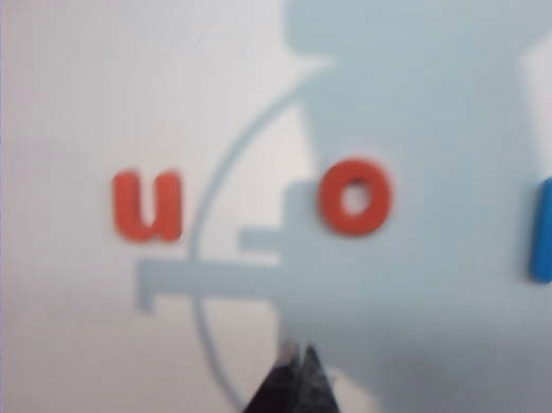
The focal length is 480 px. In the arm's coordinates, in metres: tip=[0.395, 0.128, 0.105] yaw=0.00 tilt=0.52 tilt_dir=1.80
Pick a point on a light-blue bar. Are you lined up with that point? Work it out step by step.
Light-blue bar: at (548, 229)
Going straight down, the gripper lands at: (348, 267)
Offset right in the image ≈ 0.063 m
Offset up in the image ≈ 0.016 m
Image right, in the arm's axes = (cos(yaw), sin(yaw)) = (cos(0.00), sin(0.00)) = (1.000, 0.000)
Image up, in the arm's axes = (-sin(yaw), cos(yaw)) = (0.000, 1.000)
Move = offset right × image right + offset up × image up = 0.063 × (1.000, 0.000) + 0.016 × (0.000, 1.000) = (0.063, 0.016) m
Target = tip + move = (0.395, 0.128) + (0.063, 0.016) = (0.458, 0.144) m
Length of the move = √(0.063² + 0.016²) = 0.065 m
Lined up (within 0.02 m)? 0.065 ≥ 0.02, so no
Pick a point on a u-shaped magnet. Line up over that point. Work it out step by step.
U-shaped magnet: at (127, 208)
Going straight down, the gripper lands at: (348, 267)
Offset right in the image ≈ -0.076 m
Offset up in the image ≈ 0.018 m
Image right, in the arm's axes = (cos(yaw), sin(yaw)) = (cos(0.00), sin(0.00)) = (1.000, 0.000)
Image up, in the arm's axes = (-sin(yaw), cos(yaw)) = (0.000, 1.000)
Move = offset right × image right + offset up × image up = -0.076 × (1.000, 0.000) + 0.018 × (0.000, 1.000) = (-0.076, 0.018) m
Target = tip + move = (0.395, 0.128) + (-0.076, 0.018) = (0.319, 0.146) m
Length of the move = √((-0.076)² + 0.018²) = 0.078 m
Lined up before moving (within 0.02 m)? 0.078 ≥ 0.02, so no
